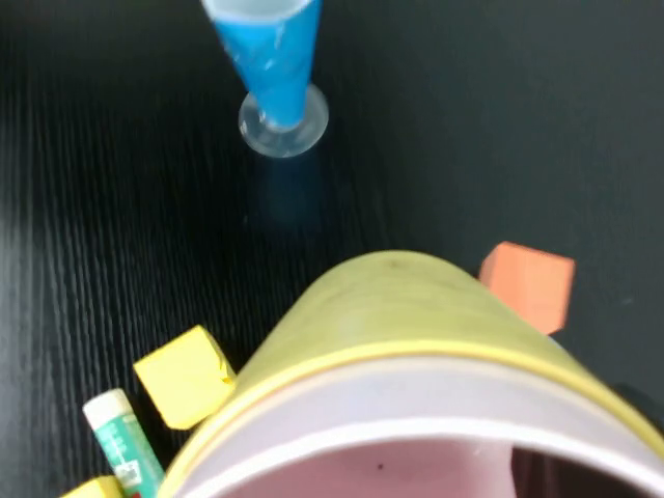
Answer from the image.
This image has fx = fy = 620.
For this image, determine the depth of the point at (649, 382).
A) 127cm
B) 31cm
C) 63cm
B) 31cm
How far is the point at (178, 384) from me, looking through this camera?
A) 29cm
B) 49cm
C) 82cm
A) 29cm
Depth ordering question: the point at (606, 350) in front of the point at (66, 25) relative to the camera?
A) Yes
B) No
A) Yes
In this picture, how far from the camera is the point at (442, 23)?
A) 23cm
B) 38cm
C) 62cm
B) 38cm
